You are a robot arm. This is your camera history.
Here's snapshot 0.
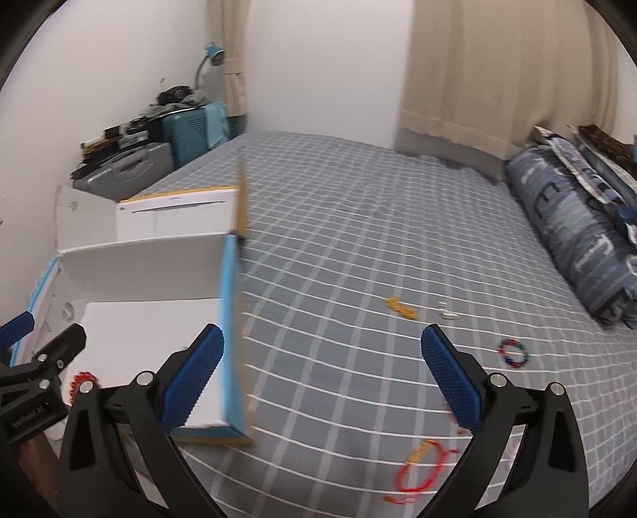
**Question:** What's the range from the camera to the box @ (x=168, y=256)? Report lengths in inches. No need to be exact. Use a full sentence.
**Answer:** The z-distance from the camera to the box @ (x=168, y=256) is 11 inches.

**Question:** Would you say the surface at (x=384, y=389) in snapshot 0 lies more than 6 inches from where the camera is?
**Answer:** yes

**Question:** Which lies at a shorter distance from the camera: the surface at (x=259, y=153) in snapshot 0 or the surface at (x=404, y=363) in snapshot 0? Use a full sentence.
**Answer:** Between the surface at (x=259, y=153) in snapshot 0 and the surface at (x=404, y=363) in snapshot 0, the one more in the foreground is the surface at (x=404, y=363) in snapshot 0.

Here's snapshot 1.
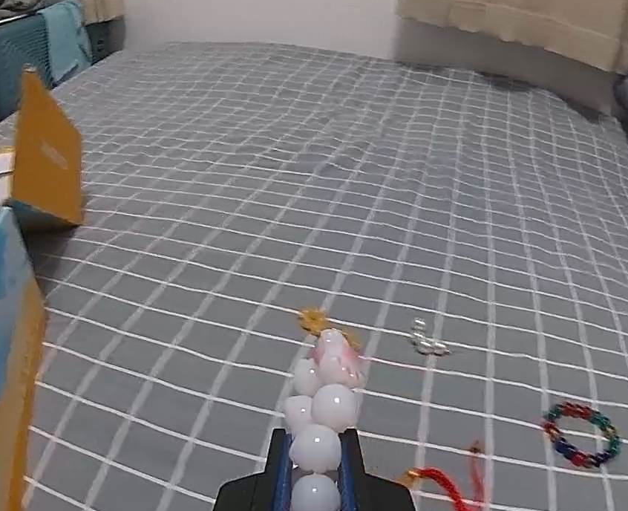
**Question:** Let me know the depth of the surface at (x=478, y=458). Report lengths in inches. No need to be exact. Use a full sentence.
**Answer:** Along the camera's viewing axis, the surface at (x=478, y=458) is 11 inches out.

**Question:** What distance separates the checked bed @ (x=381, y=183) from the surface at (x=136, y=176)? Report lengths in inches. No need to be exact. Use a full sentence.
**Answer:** From the checked bed @ (x=381, y=183) to the surface at (x=136, y=176) it is 14 inches.

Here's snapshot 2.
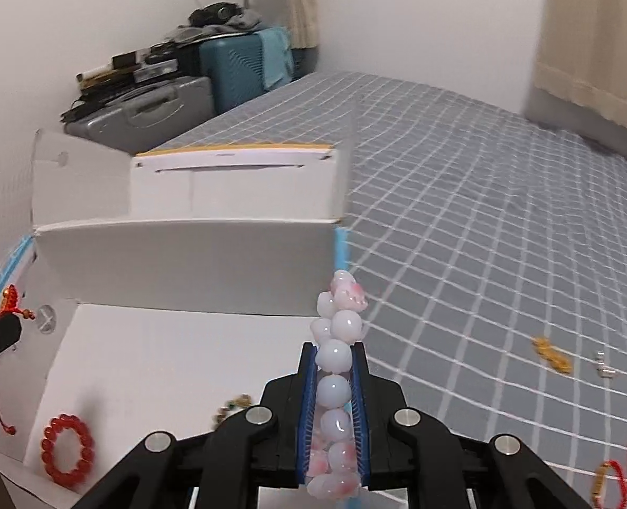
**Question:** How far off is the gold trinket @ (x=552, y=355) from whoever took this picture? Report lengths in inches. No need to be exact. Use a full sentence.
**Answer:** The camera sees the gold trinket @ (x=552, y=355) at a depth of 11 inches.

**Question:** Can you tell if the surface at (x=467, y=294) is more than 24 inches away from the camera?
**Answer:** no

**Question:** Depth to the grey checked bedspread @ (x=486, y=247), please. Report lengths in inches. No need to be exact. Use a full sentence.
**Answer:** In this image, the depth of the grey checked bedspread @ (x=486, y=247) is roughly 17 inches.

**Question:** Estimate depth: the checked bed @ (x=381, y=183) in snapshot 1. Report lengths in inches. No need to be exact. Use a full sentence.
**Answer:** The camera is separated from the checked bed @ (x=381, y=183) in snapshot 1 by 25 inches.

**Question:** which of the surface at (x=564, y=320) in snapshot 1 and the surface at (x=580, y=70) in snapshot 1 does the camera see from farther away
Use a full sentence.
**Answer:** As for the surface at (x=564, y=320) in snapshot 1 and the surface at (x=580, y=70) in snapshot 1, the farther away is the surface at (x=580, y=70) in snapshot 1.

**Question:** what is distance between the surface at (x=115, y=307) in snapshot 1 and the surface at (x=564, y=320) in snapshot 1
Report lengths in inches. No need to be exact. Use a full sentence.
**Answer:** The surface at (x=564, y=320) in snapshot 1 lies at a distance from the surface at (x=115, y=307) in snapshot 1 of about 17 inches.

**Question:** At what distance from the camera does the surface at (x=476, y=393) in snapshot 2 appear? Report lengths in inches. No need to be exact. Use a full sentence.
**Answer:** The range from the camera to the surface at (x=476, y=393) in snapshot 2 is 10 inches.

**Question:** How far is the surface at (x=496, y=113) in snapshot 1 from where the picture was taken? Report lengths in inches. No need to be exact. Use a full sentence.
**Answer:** The picture puts the surface at (x=496, y=113) in snapshot 1 at a depth of 36 inches.

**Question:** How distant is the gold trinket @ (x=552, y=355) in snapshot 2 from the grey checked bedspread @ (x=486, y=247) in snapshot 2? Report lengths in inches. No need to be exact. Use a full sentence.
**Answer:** A string stretched from the grey checked bedspread @ (x=486, y=247) in snapshot 2 to the gold trinket @ (x=552, y=355) in snapshot 2 would measure 8 inches.

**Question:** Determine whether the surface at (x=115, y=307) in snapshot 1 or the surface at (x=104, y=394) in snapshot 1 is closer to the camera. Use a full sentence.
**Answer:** Between the surface at (x=115, y=307) in snapshot 1 and the surface at (x=104, y=394) in snapshot 1, the one more in the foreground is the surface at (x=104, y=394) in snapshot 1.

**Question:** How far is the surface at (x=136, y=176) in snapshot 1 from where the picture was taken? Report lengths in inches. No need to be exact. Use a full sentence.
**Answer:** The range from the camera to the surface at (x=136, y=176) in snapshot 1 is 25 inches.

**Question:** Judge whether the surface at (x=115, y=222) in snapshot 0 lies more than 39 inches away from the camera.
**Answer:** no

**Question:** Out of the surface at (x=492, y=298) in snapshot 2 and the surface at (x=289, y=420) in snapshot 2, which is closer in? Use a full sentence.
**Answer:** Between the surface at (x=492, y=298) in snapshot 2 and the surface at (x=289, y=420) in snapshot 2, the one more in the foreground is the surface at (x=289, y=420) in snapshot 2.

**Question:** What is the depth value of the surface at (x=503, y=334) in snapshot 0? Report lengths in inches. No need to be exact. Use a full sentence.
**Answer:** The camera depth at the surface at (x=503, y=334) in snapshot 0 is 13 inches.

